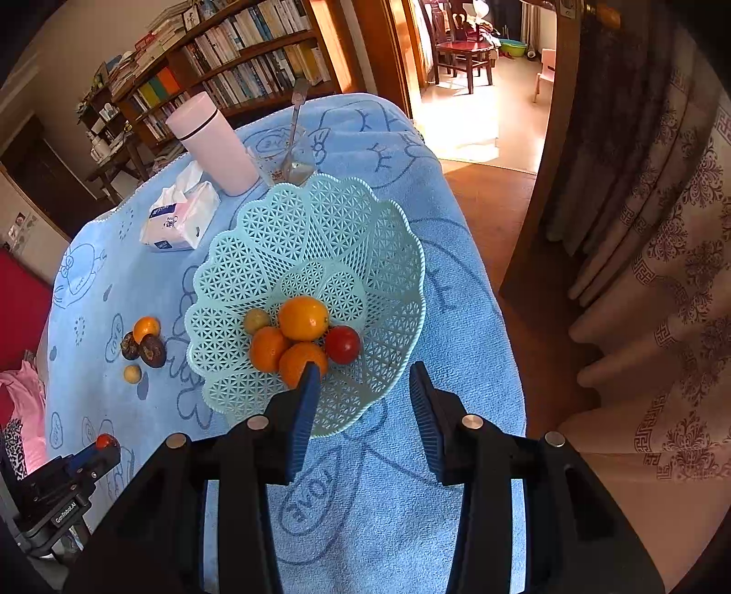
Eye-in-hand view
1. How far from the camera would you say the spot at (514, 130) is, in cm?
140.4 cm
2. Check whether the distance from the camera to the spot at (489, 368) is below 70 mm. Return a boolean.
false
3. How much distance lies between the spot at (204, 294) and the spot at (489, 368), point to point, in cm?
25.4 cm
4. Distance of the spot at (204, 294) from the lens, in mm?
242 mm
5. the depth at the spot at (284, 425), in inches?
3.1 in
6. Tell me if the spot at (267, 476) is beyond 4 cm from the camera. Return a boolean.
true
